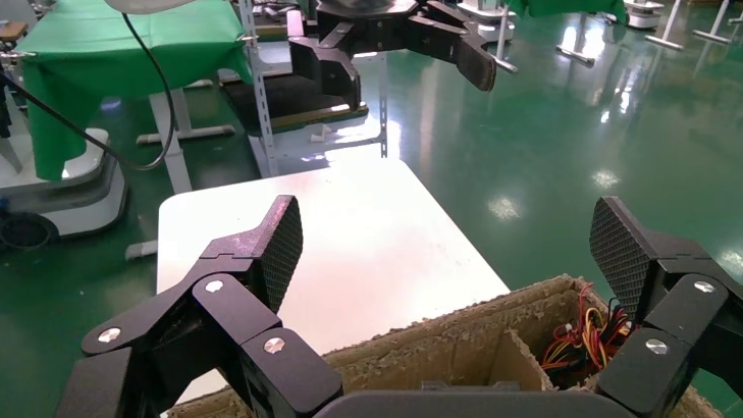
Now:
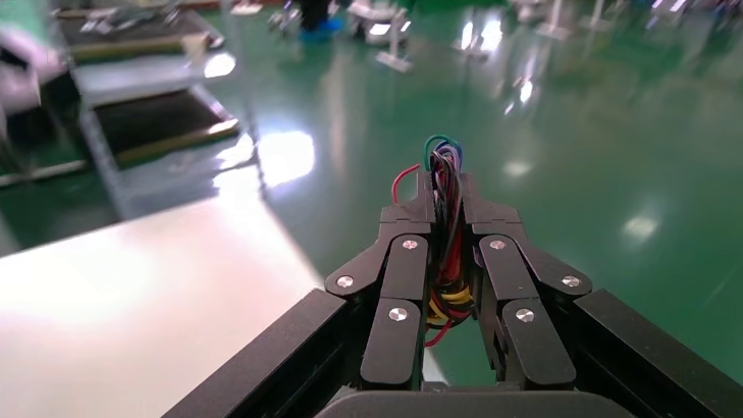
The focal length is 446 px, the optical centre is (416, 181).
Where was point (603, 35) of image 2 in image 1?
[720, 48]
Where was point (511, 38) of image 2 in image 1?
[617, 44]
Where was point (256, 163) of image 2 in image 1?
[381, 141]
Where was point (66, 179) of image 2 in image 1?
[211, 141]
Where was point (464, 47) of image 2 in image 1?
[568, 50]
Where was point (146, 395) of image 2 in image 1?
[338, 304]
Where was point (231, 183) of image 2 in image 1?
[357, 156]
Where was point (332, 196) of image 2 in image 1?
[437, 180]
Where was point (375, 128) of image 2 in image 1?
[477, 122]
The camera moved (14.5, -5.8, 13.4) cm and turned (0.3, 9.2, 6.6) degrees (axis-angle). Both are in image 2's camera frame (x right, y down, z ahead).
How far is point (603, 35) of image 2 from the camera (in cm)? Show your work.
Same point in image 1: (720, 48)
Lens distortion: small
With the camera's turn undone = (720, 48) rotated by (-0.3, -9.2, -6.6) degrees = (609, 35)
Parallax in x = 609 - 603 = 6 px, too small to triangulate
Depth by eye ≈ 505.9 cm
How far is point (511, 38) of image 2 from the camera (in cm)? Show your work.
Same point in image 1: (617, 44)
Lens distortion: small
With the camera's turn undone = (617, 44) rotated by (-0.3, -9.2, -6.6) degrees = (520, 37)
Parallax in x = 520 - 511 = 9 px, too small to triangulate
Depth by eye ≈ 485.9 cm
